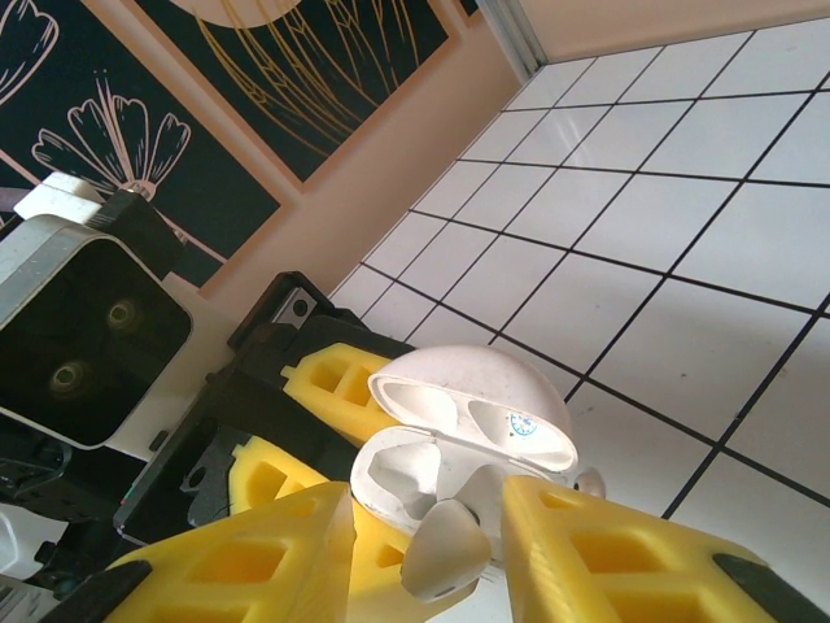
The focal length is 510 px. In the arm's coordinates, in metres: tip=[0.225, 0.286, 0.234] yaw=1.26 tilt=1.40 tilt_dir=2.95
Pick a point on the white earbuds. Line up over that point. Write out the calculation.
White earbuds: pixel (448, 552)
Where the gripper would land: (446, 522)
Gap right in the picture ≈ 0.000 m
Gap up in the picture ≈ -0.005 m
Picture right, in the arm's axes = (cos(yaw), sin(yaw)) = (cos(1.26), sin(1.26)) = (0.306, 0.952)
Picture up, in the arm's axes = (-sin(yaw), cos(yaw)) = (-0.952, 0.306)
Move = gap right × picture right + gap up × picture up = 0.000 × (0.306, 0.952) + (-0.005) × (-0.952, 0.306) = (0.005, -0.002) m
New position = tip + move = (0.225, 0.286) + (0.005, -0.002) = (0.230, 0.284) m
Length of the move = √(0.005² + (-0.002)²) = 0.005 m
Lined up before the move (within 0.02 m)? 0.005 < 0.02, so yes
